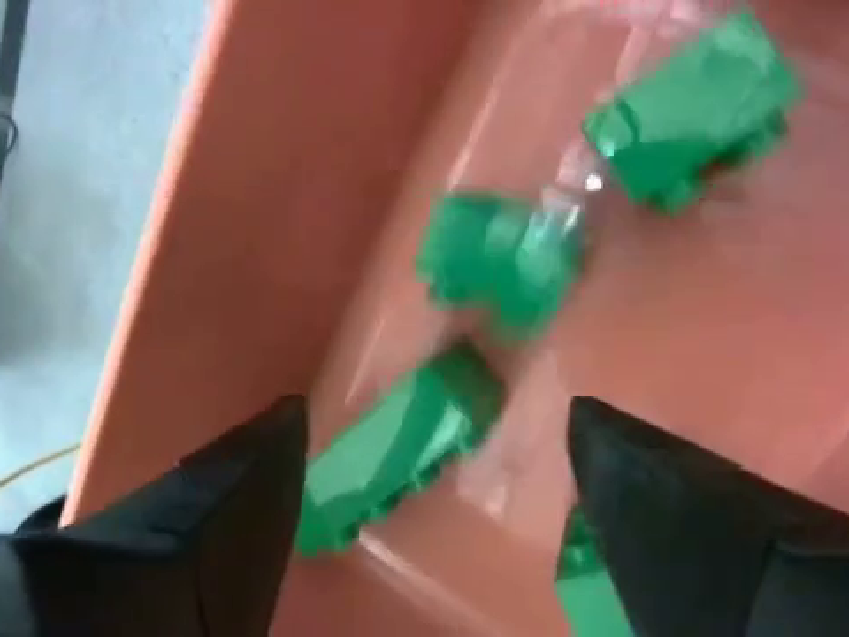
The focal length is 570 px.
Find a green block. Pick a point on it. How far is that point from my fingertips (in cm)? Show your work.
Where the fingertips would meet: pixel (445, 424), depth ≈ 11.0 cm
Green block: pixel (428, 422), depth ≈ 13.1 cm
Forward = object depth - fingertip depth = 13.1 - 11.0 = 2.1 cm
Right of the fingertips ≈ -0.2 cm
Down from the fingertips ≈ 0.3 cm
Total distance = √(forward² + right² + down²) = √(2.1² + (-0.2)² + 0.3²) = 2.1 cm
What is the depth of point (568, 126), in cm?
13.8
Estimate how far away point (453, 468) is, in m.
0.165
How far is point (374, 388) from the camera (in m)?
0.169
